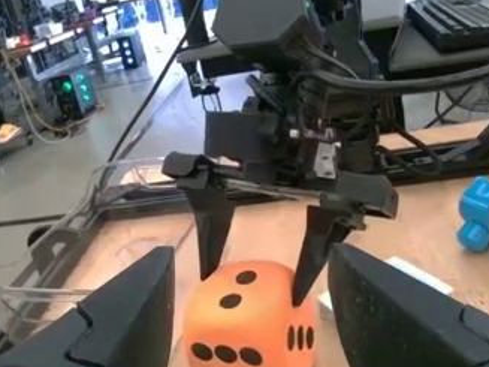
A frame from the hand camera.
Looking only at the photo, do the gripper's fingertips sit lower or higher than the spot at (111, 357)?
higher

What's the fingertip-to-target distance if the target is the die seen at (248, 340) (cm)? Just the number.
24.0

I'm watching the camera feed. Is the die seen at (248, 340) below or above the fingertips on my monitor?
below

